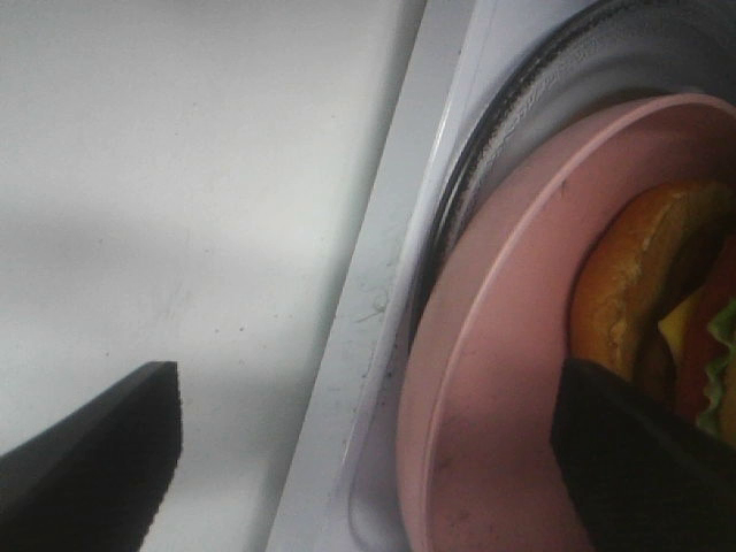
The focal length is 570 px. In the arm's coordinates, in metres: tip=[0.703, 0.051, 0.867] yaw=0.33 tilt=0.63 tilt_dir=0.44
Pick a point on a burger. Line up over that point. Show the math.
Burger: at (652, 309)
Going straight down, the gripper lands at: (190, 272)
Offset right in the image ≈ 0.135 m
Offset up in the image ≈ -0.014 m
Image right, in the arm's axes = (cos(yaw), sin(yaw)) = (cos(0.33), sin(0.33)) = (0.946, 0.324)
Image up, in the arm's axes = (-sin(yaw), cos(yaw)) = (-0.324, 0.946)
Move = offset right × image right + offset up × image up = 0.135 × (0.946, 0.324) + (-0.014) × (-0.324, 0.946) = (0.132, 0.030) m
Goal = tip + move = (0.703, 0.051) + (0.132, 0.030) = (0.835, 0.081) m
Distance to move = √(0.132² + 0.030²) = 0.135 m
Lined up before the move (within 0.02 m)? 0.135 ≥ 0.02, so no
